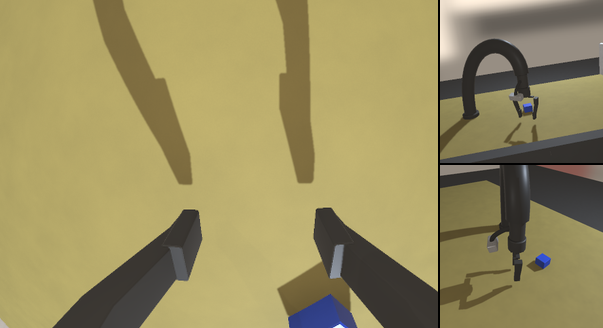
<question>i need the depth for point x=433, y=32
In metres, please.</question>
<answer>about 0.101 meters</answer>
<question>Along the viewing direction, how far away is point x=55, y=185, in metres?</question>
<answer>about 0.176 meters</answer>
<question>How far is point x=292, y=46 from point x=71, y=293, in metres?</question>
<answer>about 0.314 meters</answer>
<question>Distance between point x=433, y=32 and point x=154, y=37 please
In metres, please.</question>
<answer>about 0.189 meters</answer>
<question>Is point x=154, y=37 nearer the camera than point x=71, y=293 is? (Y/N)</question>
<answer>Y</answer>
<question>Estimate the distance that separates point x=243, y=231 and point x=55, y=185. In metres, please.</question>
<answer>about 0.159 meters</answer>
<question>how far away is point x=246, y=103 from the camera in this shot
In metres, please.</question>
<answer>about 0.137 meters</answer>
